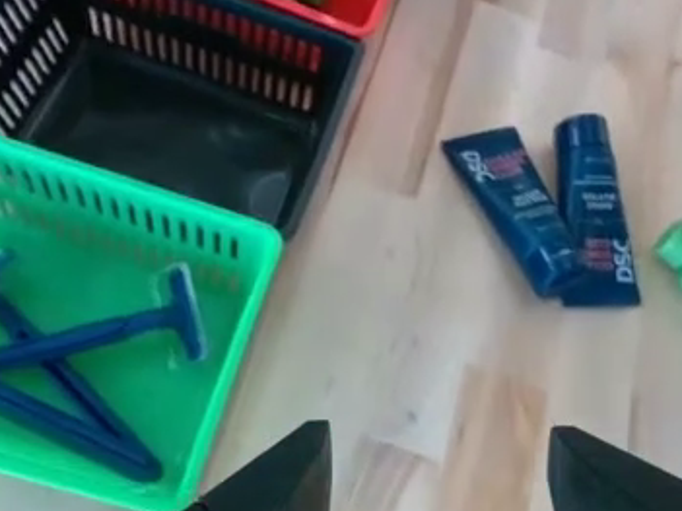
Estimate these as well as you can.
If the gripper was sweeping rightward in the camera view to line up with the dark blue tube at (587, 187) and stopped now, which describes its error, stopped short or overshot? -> stopped short
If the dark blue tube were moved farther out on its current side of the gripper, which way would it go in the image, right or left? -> right
